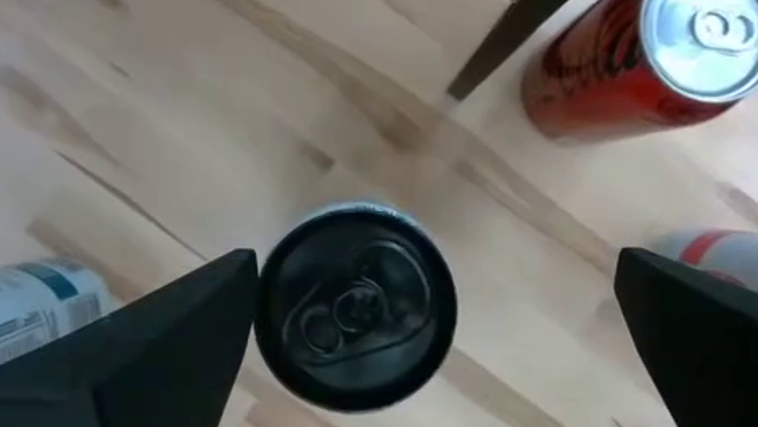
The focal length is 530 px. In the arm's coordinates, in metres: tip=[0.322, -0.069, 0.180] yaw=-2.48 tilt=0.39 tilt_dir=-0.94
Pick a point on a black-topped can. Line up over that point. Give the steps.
Black-topped can: at (356, 308)
Spot straight below the gripper: (437, 259)
Error right in the image ≈ -0.022 m
Error up in the image ≈ -0.013 m
Image right, in the arm's axes = (cos(yaw), sin(yaw)) = (cos(-2.48), sin(-2.48)) = (-0.789, -0.614)
Image up, in the arm's axes = (-sin(yaw), cos(yaw)) = (0.614, -0.789)
Move = error right × image right + error up × image up = -0.022 × (-0.789, -0.614) + (-0.013) × (0.614, -0.789) = (0.009, 0.024) m
Goal = tip + move = (0.322, -0.069) + (0.009, 0.024) = (0.331, -0.045) m
Length of the move = √(0.009² + 0.024²) = 0.026 m
Lined up before the move (within 0.02 m)? 0.026 ≥ 0.02, so no
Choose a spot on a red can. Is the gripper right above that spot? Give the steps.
Red can: at (668, 36)
Spot straight below the gripper: (437, 259)
Error right in the image ≈ 0.085 m
Error up in the image ≈ 0.073 m
Image right, in the arm's axes = (cos(yaw), sin(yaw)) = (cos(-2.48), sin(-2.48)) = (-0.789, -0.614)
Image up, in the arm's axes = (-sin(yaw), cos(yaw)) = (0.614, -0.789)
Move = error right × image right + error up × image up = 0.085 × (-0.789, -0.614) + 0.073 × (0.614, -0.789) = (-0.022, -0.110) m
Goal = tip + move = (0.322, -0.069) + (-0.022, -0.110) = (0.300, -0.179) m
Length of the move = √((-0.022)² + (-0.110)²) = 0.112 m
Lined up (within 0.02 m)? 0.112 ≥ 0.02, so no
